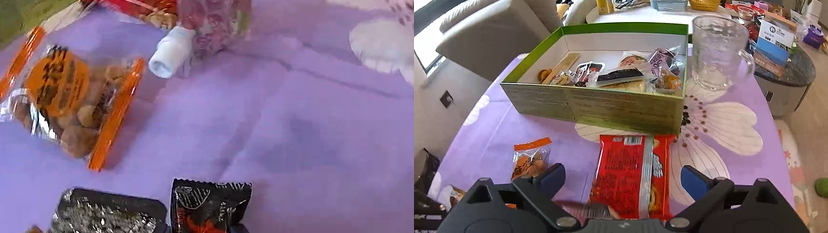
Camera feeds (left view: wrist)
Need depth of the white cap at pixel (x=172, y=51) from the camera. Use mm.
About 197 mm.
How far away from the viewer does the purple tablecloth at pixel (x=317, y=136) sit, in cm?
About 20.4 cm.
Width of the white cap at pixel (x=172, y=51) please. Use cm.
About 1.9 cm.
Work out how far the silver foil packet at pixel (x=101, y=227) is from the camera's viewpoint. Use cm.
About 17.1 cm.
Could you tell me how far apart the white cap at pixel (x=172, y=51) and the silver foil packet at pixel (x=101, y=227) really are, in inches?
About 4.0 in.
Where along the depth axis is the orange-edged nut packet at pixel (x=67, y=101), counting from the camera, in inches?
About 7.8 in.
